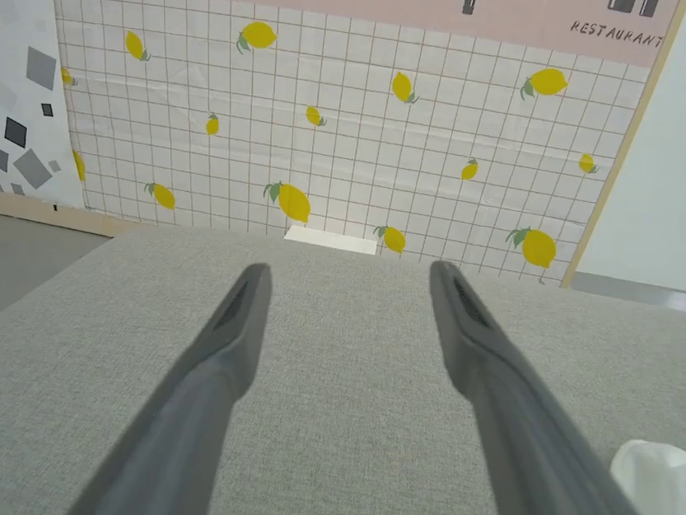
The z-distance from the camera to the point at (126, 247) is 429 mm.
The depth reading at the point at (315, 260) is 438 mm.
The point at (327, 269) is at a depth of 422 mm.
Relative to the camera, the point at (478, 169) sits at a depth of 888 mm.
